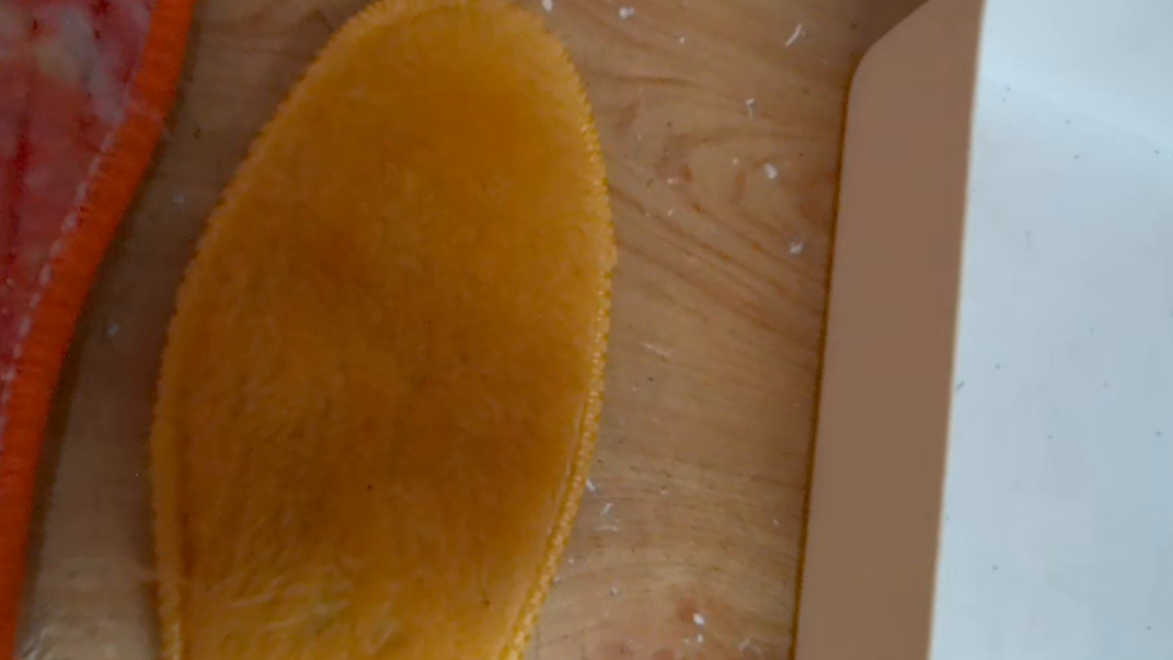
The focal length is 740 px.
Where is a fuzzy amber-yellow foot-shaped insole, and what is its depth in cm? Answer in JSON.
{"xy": [379, 395], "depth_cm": 13.6}
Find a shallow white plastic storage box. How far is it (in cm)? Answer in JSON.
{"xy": [1124, 514], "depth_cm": 21.4}
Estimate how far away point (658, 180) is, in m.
0.161
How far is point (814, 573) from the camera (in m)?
0.169
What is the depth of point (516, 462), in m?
0.145
